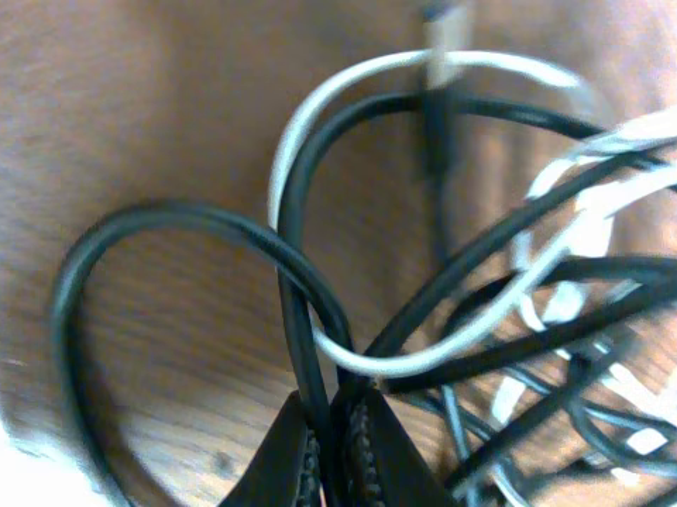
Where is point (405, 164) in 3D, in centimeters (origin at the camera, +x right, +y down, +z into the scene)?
(1.7, -2.3, 11.9)

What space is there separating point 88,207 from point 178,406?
0.156ft

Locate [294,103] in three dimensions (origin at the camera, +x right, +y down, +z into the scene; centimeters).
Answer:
(-1.0, -3.3, 10.2)

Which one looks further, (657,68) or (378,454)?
(657,68)

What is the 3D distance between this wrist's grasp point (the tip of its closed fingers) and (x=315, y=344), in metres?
0.015

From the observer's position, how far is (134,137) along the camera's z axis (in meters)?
0.088

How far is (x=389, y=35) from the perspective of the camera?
109mm

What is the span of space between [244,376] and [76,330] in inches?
1.49

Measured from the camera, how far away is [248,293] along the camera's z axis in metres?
0.105

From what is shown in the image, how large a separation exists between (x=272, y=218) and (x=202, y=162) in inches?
0.74

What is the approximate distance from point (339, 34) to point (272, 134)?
0.028 m

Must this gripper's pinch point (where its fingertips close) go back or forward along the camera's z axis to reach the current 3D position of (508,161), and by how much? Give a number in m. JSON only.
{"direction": "forward", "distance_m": 0.040}

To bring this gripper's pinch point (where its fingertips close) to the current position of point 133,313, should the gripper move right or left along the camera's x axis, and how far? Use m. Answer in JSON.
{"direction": "left", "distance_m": 0.041}

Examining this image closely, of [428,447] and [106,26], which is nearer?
[106,26]

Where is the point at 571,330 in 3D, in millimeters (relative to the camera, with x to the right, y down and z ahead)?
(46, 15, 91)

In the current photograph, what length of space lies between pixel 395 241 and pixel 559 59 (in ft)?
0.252

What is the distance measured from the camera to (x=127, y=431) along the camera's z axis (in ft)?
0.322

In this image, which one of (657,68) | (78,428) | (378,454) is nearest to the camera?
(378,454)

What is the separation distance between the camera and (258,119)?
0.099m

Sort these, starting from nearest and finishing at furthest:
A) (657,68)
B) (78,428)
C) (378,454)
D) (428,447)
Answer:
(378,454) → (78,428) → (428,447) → (657,68)

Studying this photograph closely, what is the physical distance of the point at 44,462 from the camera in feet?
0.300

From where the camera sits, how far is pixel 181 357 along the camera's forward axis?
0.330 feet

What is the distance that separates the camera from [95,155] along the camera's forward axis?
0.086 m

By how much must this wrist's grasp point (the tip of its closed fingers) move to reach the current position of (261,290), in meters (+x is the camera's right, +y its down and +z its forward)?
(-0.016, -0.025, 0.011)

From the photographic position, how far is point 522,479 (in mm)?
144

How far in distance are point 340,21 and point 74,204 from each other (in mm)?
69

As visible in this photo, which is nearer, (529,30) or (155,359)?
(155,359)
